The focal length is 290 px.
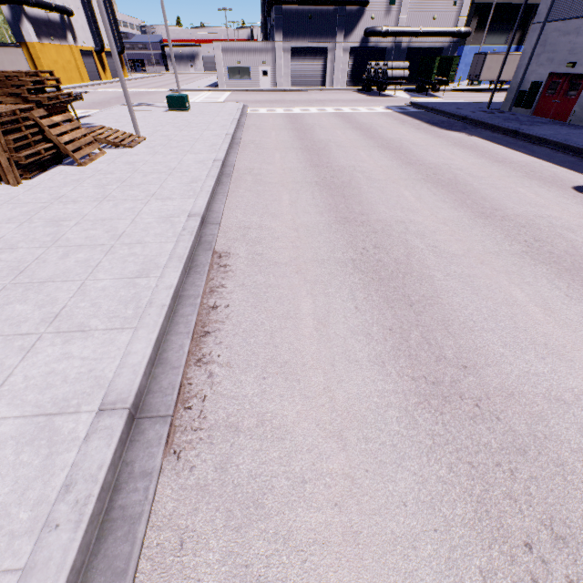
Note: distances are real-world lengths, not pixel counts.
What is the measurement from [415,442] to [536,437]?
134 centimetres

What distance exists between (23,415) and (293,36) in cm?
4902

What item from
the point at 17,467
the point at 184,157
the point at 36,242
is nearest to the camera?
the point at 17,467

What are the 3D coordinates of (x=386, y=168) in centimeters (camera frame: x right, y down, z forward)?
(362, -466, 1109)

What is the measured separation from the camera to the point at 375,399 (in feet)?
11.6

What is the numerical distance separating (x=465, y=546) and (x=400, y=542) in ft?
1.78

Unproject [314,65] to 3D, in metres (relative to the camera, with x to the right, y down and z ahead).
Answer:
(3.19, -31.14, 40.09)

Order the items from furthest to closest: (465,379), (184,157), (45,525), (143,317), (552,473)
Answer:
(184,157), (143,317), (465,379), (552,473), (45,525)

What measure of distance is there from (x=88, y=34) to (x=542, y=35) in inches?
2722

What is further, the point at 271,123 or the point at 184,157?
the point at 271,123

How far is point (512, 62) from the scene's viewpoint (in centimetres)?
3588

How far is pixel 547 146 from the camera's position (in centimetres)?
1381

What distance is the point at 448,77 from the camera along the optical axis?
99.8ft

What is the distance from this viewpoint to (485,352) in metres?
4.10

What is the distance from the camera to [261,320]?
4.62 metres

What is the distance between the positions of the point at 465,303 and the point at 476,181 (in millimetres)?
7189

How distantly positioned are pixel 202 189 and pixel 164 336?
566 centimetres

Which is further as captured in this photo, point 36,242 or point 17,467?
point 36,242

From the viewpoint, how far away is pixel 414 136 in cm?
1592

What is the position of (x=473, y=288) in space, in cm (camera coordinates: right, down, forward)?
(328, -6, 526)

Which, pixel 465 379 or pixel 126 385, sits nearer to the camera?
pixel 126 385

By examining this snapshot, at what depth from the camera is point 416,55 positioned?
40.4m

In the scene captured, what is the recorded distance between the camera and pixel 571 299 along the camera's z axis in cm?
502
